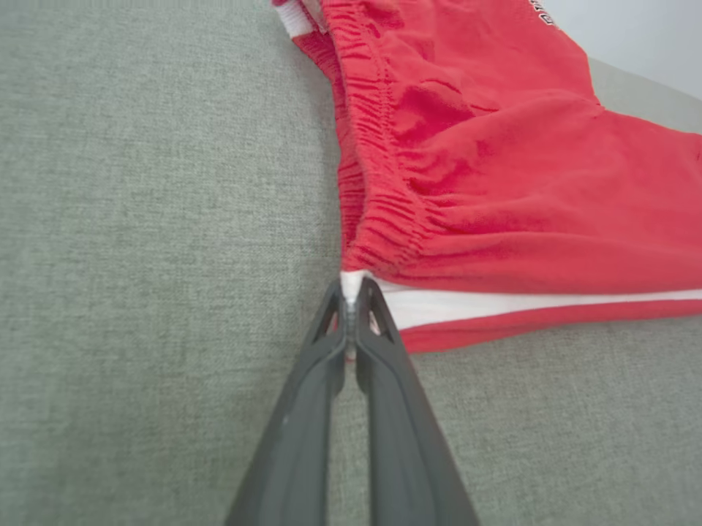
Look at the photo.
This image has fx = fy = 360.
How far from the camera would you say the point at (337, 80) is? Measure in metres.
0.163 metres
Now determine: the point at (141, 451) or the gathered waistband at (376, 183), which is farther from the camera?
The gathered waistband at (376, 183)
Estimate the distance from the camera to the point at (145, 131). Measure in metres.
0.122 metres
Which of the two, the point at (453, 210) or the point at (19, 351), is further from the camera?
The point at (453, 210)
